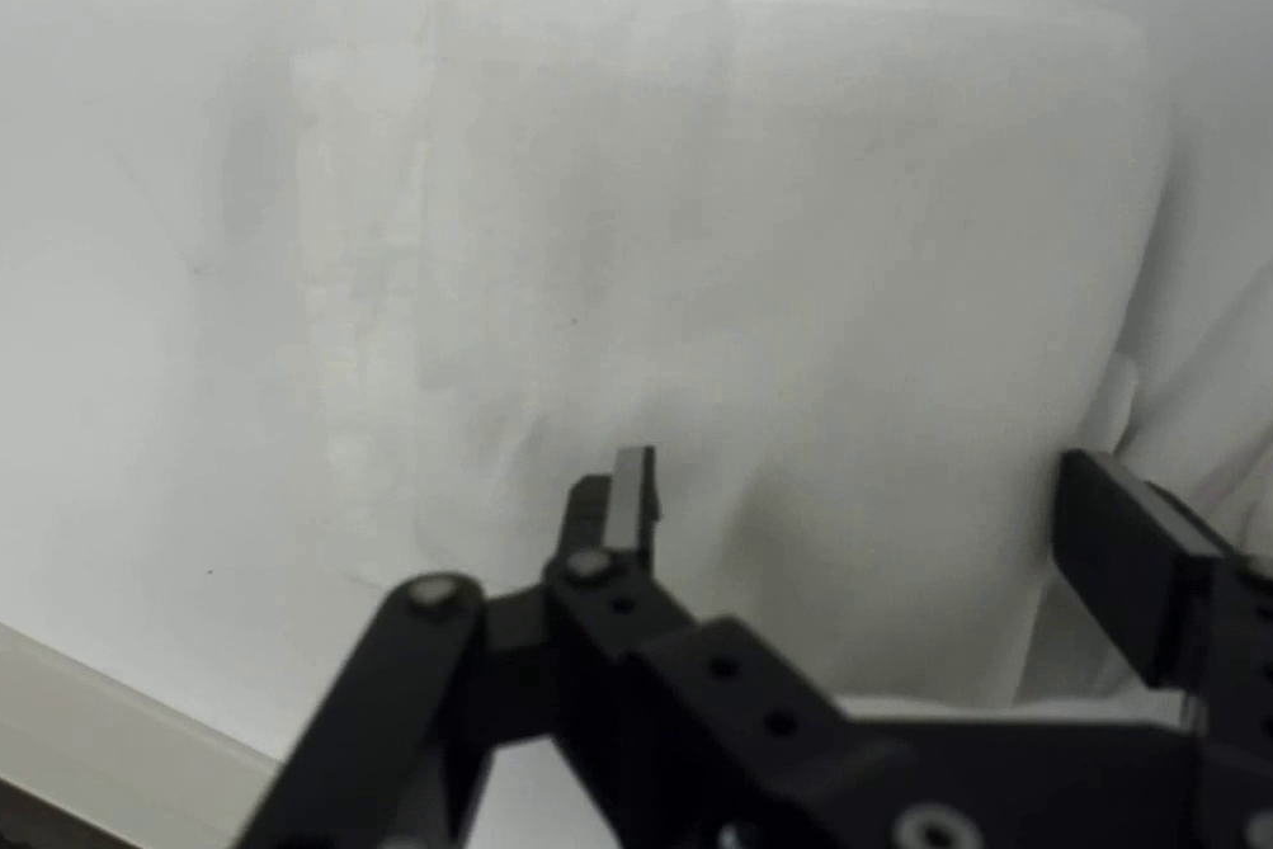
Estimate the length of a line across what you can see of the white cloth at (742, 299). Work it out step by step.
Actual size ≈ 14.0 cm
Edge pixels: (427, 227), (1099, 381)
Apparent size = sqrt((1099 - 427)^2 + (381 - 227)^2) = 689 px
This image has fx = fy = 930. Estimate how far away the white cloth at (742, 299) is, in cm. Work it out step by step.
Depth = focal length * actual size / apparent size = 930 * 14.0 / 689 = 18.9 cm
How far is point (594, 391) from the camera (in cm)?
19.5
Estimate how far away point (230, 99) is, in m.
0.239
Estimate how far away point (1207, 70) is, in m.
0.191
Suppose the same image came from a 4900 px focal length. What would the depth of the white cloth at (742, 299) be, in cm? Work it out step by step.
Depth = focal length * actual size / apparent size = 4900 * 14.0 / 689 = 99.6 cm
